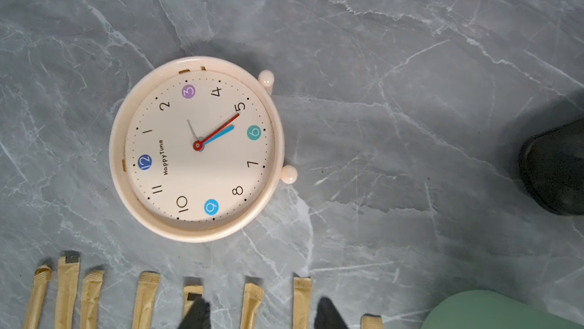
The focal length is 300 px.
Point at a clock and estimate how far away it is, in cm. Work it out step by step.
Location: (198, 168)
Edge pixels: (176, 60), (219, 237)
Apparent size = sqrt((219 - 176)**2 + (237 - 60)**2) = 182 px
Physical size ~ 12.3 cm
Distance from the camera = focal length * physical size / apparent size = 300 * 12.3 / 182 = 20.3 cm
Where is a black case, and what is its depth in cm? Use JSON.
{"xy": [573, 176], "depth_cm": 20.4}
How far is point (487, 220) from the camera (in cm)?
23.0
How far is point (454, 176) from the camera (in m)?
0.24
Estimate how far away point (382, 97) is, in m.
0.25
